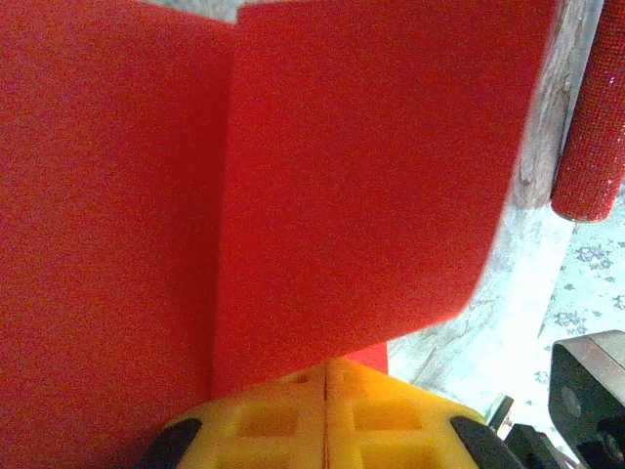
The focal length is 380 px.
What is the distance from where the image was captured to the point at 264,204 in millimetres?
61

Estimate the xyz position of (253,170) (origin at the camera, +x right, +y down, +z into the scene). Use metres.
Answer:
(-0.010, -0.010, 0.058)

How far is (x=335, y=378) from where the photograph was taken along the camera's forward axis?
0.252ft

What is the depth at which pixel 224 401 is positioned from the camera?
0.069m

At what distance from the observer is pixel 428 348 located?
0.166 metres

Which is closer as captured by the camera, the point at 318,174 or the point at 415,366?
the point at 318,174

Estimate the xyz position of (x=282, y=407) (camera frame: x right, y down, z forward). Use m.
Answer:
(-0.006, 0.031, 0.069)

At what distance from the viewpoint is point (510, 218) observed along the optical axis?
21.4 centimetres

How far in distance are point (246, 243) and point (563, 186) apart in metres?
0.289

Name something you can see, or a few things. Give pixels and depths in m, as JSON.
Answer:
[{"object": "paper", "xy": [342, 176], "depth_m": 0.066}, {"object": "red tube", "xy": [590, 147], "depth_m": 0.249}]

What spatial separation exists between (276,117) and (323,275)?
0.097 feet

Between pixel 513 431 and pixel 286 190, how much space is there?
6.84 inches

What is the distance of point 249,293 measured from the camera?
65 mm

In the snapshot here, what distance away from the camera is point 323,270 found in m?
0.071

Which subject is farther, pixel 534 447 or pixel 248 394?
pixel 534 447

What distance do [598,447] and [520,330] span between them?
0.962ft

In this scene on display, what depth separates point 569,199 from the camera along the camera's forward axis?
0.908ft

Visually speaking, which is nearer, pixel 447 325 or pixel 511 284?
pixel 447 325
